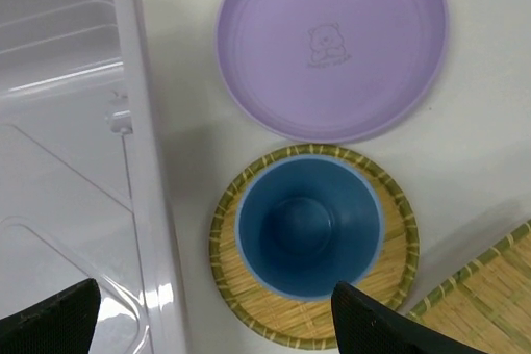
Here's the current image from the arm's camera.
Compute the distance along the gripper's forward axis from the finger tips to the round yellow woven plate @ <387, 272>.
A) 12.0 centimetres B) 7.2 centimetres
A
The lavender plate @ <332, 58>: left or right of the hand?
A) right B) left
A
What is the separation between the fingertips and the blue cup?
A) 11.2 centimetres B) 23.0 centimetres C) 16.1 centimetres
B
